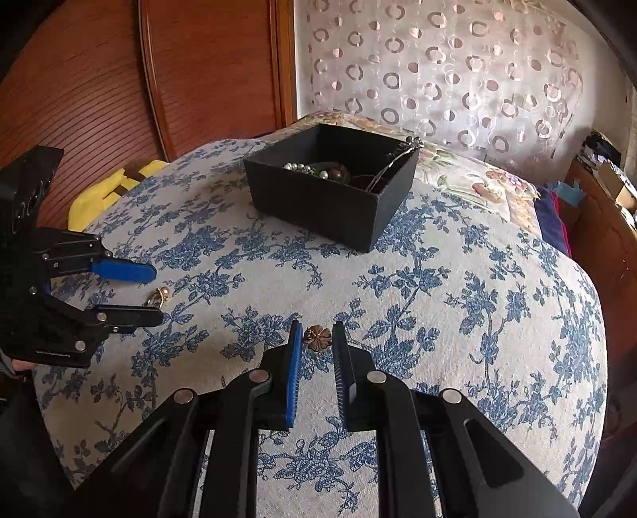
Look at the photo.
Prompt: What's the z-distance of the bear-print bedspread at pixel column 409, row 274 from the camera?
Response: Bear-print bedspread not found.

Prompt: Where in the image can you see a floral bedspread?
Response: column 478, row 175

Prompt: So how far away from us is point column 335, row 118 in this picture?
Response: ~1189 millimetres.

